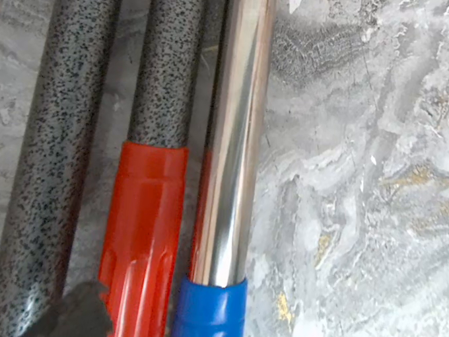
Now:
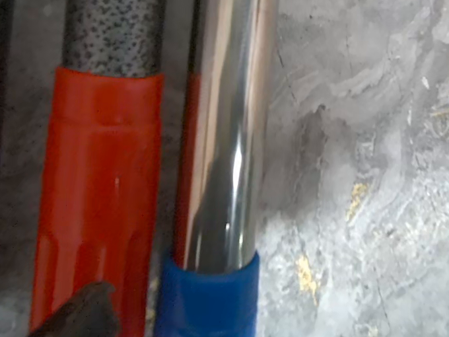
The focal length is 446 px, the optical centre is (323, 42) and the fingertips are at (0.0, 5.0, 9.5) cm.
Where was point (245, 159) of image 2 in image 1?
[240, 205]
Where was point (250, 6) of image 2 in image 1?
[246, 103]
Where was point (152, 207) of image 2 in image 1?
[176, 242]
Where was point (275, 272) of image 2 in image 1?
[260, 303]
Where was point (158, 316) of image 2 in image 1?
[175, 319]
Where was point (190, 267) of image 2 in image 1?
[201, 281]
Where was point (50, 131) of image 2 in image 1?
[116, 182]
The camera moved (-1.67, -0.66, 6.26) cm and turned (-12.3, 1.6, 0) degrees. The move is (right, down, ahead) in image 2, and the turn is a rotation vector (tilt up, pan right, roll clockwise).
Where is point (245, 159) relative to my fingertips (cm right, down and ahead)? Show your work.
In image 1: (240, 205)
Lens distortion: small, but non-square pixels can throw off triangulation
Depth by eye ≈ 10.8 cm
Right of the camera ≈ -1.9 cm
Down from the camera ≈ 2.6 cm
From the fingertips = (right, down, depth) - fingertips = (-1.9, 2.6, 10.8) - (0.0, 5.0, 9.5) = (-1.9, -2.4, 1.3) cm
Would closing now pinch that exact spot? no
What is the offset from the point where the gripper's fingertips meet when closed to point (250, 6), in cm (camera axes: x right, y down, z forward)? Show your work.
In image 1: (246, 103)
Lens distortion: small, but non-square pixels can throw off triangulation
Depth by eye ≈ 10.6 cm
Right of the camera = (x - centre x) × depth / focal length = (250 - 323) × 10.6 / 446 = -1.7 cm
Down from the camera = (y - centre y) × depth / focal length = (6 - 42) × 10.6 / 446 = -0.9 cm
From the fingertips = (right, down, depth) - fingertips = (-1.7, -0.9, 10.6) - (0.0, 5.0, 9.5) = (-1.7, -5.9, 1.1) cm
Would closing now pinch that exact spot? no
